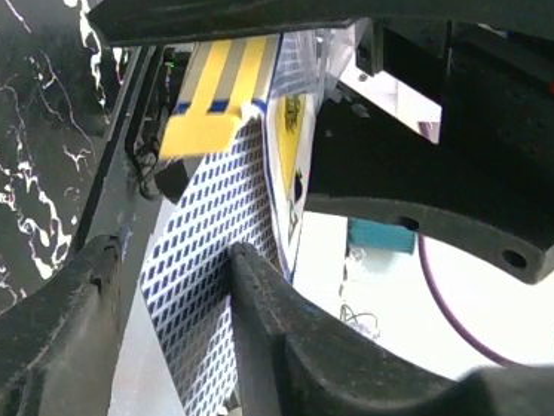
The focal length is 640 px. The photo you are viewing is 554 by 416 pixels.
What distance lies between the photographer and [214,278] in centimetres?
13.9

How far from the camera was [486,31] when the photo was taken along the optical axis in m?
0.182

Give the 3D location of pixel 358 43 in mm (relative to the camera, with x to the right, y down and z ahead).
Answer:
(27, -57, 224)

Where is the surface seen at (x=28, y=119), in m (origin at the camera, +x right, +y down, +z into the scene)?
(-0.138, -0.049, 0.341)

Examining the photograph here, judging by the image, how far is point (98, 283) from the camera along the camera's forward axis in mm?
108

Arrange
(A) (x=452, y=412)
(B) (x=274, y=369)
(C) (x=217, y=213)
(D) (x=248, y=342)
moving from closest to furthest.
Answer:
(A) (x=452, y=412), (B) (x=274, y=369), (D) (x=248, y=342), (C) (x=217, y=213)

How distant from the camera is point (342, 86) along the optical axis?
0.233 m

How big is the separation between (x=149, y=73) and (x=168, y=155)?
1.382ft

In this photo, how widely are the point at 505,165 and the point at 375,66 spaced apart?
5.7 centimetres

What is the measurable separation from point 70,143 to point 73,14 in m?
0.082

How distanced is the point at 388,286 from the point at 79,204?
2687 millimetres

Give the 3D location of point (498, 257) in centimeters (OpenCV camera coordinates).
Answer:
(6.5, 1.4, 20.4)

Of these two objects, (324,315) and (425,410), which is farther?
(324,315)

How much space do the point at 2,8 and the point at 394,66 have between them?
0.652ft

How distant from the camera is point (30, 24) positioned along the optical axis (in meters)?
0.331

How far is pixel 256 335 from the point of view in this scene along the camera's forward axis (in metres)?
0.089

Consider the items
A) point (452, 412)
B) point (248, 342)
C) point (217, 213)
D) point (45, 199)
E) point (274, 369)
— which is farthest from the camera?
point (45, 199)

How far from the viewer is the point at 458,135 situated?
206mm

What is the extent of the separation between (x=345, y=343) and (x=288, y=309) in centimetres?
1.5

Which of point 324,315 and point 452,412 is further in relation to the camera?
point 324,315

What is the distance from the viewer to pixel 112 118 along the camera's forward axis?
469mm

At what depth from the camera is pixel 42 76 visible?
353mm
